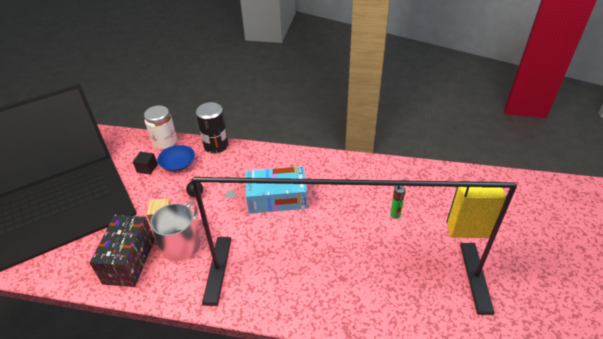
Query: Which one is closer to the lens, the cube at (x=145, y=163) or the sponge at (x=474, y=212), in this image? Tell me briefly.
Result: The sponge, it seems.
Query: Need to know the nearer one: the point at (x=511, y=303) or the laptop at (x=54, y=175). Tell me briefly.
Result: The point at (x=511, y=303) is in front.
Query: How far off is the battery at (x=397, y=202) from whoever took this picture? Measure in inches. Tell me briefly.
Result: Roughly 29.7 in.
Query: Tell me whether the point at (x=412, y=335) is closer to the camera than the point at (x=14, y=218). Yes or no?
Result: yes
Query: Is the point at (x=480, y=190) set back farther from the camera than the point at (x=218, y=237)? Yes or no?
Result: no
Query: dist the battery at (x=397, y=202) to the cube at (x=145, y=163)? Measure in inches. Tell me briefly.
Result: Roughly 25.8 in in a straight line.
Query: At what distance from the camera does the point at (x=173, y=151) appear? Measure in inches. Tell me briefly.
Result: Maybe 46.8 in.
